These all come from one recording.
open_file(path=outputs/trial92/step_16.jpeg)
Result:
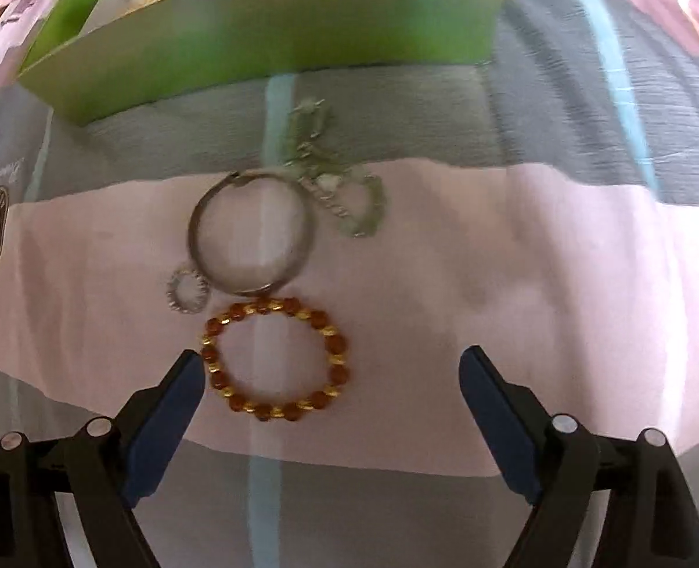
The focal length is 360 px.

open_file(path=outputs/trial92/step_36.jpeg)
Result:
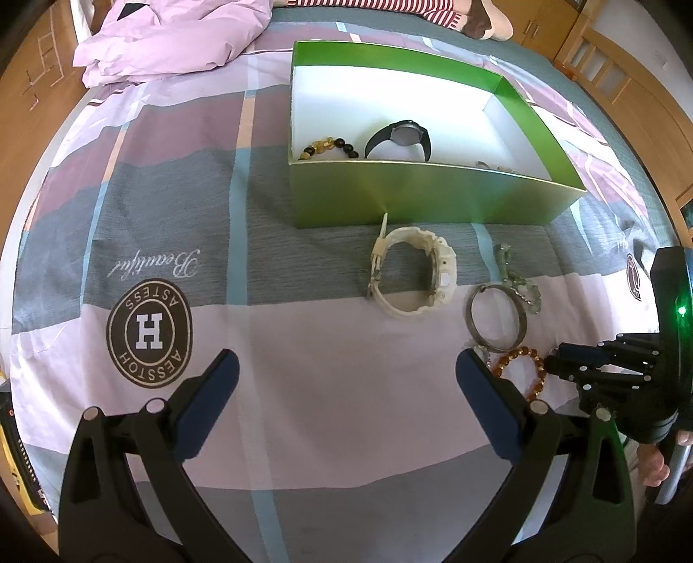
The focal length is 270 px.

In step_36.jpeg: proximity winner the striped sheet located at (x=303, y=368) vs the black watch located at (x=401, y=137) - The striped sheet.
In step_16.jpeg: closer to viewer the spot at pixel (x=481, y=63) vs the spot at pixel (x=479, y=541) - The spot at pixel (x=479, y=541).
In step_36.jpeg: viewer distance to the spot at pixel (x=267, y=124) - 23.8 cm.
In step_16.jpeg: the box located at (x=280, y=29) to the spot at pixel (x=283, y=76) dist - 3.6 cm.
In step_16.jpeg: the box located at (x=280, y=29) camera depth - 12.9 cm.
